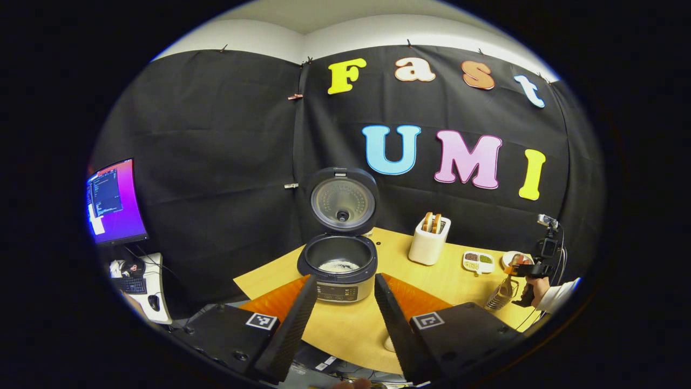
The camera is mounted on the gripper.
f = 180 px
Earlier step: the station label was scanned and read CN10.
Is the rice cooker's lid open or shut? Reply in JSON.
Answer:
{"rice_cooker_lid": "open"}
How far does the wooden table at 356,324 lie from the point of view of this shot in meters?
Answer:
By my estimate, the wooden table at 356,324 is 0.346 meters from the camera.
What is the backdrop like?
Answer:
Black cloth hangs behind the table, with colourful letters on it.
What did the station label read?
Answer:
The station label read CN10.
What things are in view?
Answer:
Rice cooker, toaster with bread, divided plate, monitor, colourful letters, table, gripper
